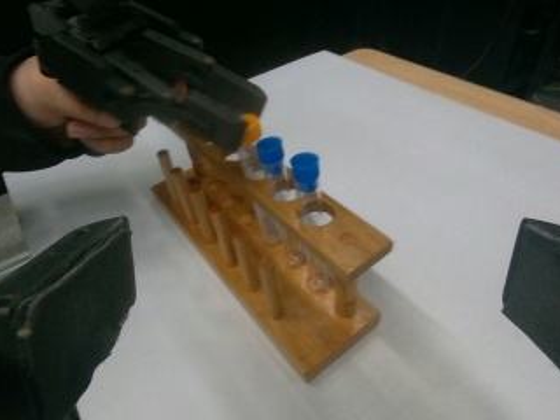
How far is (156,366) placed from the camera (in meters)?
0.257

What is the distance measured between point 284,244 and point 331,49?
1.391 m

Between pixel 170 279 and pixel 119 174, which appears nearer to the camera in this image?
pixel 170 279

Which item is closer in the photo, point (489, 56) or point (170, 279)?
point (170, 279)

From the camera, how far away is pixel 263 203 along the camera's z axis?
0.802 feet

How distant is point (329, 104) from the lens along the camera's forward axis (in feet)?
1.664

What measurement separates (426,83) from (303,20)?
95.1 centimetres

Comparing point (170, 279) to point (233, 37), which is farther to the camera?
point (233, 37)

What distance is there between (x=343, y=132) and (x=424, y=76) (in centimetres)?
22.8

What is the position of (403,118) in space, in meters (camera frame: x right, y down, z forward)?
(0.151, -0.113, 0.466)

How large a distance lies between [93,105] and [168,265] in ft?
0.467

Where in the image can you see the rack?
[277,254]

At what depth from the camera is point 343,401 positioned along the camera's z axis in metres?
0.231

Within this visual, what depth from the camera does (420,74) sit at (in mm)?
589

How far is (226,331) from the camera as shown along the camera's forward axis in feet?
0.895

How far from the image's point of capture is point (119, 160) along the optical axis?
1.467 ft

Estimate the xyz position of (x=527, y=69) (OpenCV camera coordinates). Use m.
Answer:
(0.968, -0.551, 1.478)

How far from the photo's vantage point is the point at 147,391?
0.804 ft
